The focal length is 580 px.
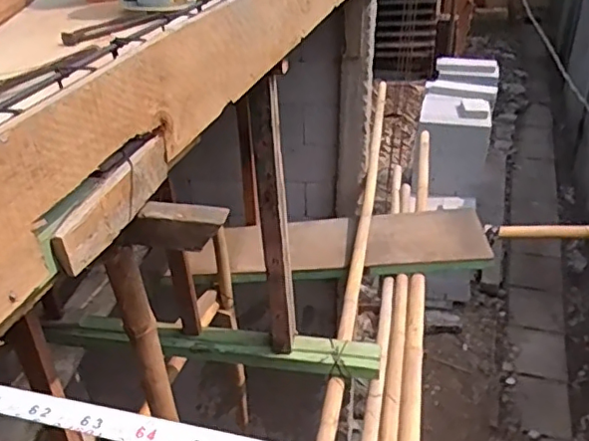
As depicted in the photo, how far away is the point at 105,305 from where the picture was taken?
2.406 metres

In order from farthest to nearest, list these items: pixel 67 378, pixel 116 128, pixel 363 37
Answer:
pixel 363 37 > pixel 67 378 > pixel 116 128

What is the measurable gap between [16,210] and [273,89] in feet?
3.374

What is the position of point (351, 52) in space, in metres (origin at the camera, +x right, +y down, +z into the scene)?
(0.272, -0.817, 2.847)

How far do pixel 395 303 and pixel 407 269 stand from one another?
22.4 cm

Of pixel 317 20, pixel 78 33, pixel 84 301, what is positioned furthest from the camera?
pixel 84 301

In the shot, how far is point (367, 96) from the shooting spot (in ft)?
9.469

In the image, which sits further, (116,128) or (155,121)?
(155,121)

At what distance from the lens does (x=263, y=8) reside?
1227mm

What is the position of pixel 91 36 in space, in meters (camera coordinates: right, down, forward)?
(-0.408, -0.371, 1.128)

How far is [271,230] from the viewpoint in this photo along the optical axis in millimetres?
1712

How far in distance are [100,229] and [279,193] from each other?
3.271 feet

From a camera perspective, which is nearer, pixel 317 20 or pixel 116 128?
pixel 116 128

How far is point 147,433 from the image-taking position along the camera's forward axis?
237 mm

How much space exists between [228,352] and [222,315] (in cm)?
62.5

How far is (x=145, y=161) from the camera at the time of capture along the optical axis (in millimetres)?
795

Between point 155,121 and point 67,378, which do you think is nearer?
point 155,121

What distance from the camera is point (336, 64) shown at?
9.457 feet

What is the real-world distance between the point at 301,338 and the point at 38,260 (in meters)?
1.528

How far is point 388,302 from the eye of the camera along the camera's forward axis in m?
2.451

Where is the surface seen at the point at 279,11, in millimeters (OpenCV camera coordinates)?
(-36, -479, 1328)

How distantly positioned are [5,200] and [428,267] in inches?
86.51

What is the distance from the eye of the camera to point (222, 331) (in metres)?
2.047
